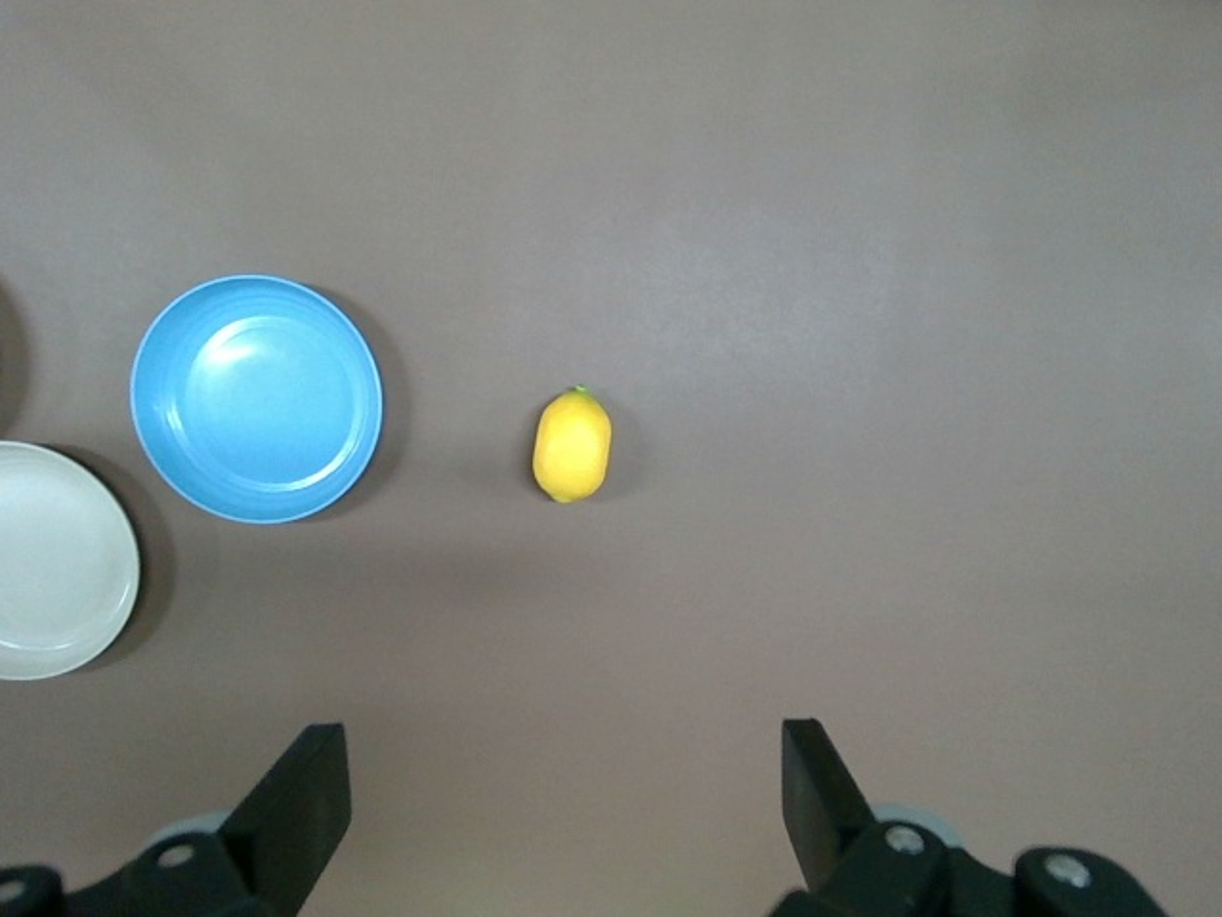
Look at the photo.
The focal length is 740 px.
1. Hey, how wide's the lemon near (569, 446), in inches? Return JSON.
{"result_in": 2.3}
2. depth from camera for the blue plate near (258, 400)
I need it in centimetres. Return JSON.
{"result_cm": 60.2}
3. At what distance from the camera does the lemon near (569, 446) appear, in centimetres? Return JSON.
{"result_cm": 56.1}
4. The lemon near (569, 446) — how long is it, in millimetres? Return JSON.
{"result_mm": 91}
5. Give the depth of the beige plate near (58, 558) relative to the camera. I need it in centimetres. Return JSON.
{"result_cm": 60.8}
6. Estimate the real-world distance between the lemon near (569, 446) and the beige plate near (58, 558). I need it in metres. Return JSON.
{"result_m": 0.441}
